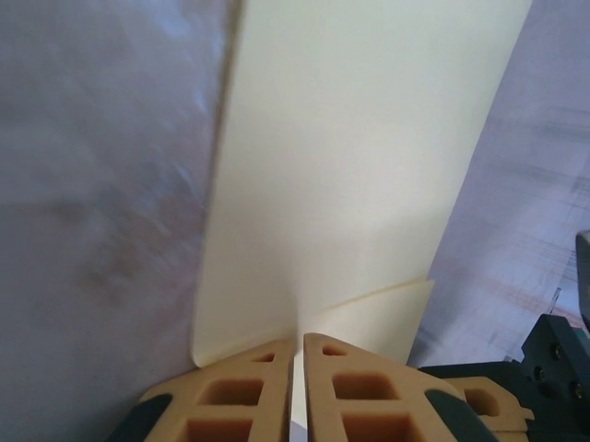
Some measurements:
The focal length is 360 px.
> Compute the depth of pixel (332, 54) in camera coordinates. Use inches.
2.6 in or so.
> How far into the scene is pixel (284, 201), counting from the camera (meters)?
The camera is 0.071 m from pixel (284, 201).
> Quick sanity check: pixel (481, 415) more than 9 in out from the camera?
No
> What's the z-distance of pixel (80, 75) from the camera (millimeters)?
It's about 43 mm away.
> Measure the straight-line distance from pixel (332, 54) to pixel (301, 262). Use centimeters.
About 4.4 cm apart.
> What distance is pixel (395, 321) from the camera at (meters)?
I'd say 0.133 m.
